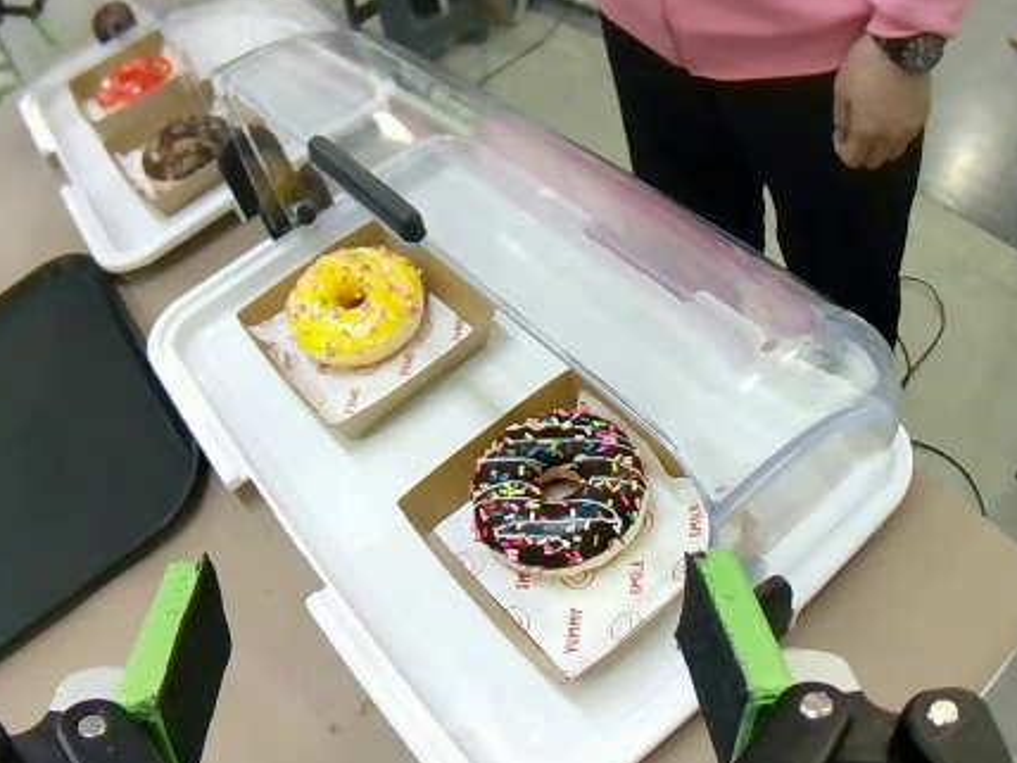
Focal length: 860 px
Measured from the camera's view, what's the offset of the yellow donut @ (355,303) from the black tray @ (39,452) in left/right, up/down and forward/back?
right: 25.0 centimeters / up: 11.3 centimeters / forward: 0.2 centimeters

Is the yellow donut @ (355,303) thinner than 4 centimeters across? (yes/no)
no

